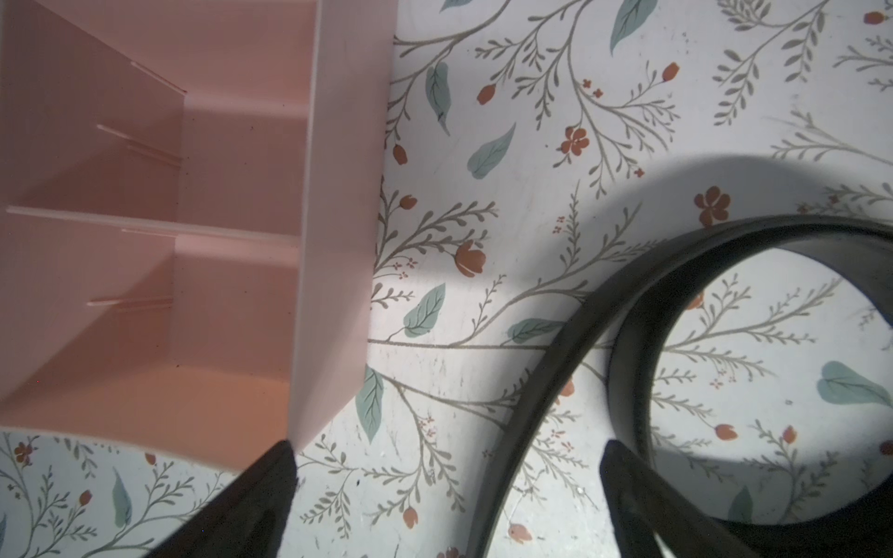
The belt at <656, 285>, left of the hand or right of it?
Easy: right.
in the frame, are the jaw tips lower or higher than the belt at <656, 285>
In the frame, the jaw tips appear lower than the belt at <656, 285>.
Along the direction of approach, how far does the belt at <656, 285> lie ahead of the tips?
Something like 5.4 centimetres.
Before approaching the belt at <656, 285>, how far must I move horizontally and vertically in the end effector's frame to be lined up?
The gripper should go 8.8 centimetres to the right and 2.7 centimetres up.
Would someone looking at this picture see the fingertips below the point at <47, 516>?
No.
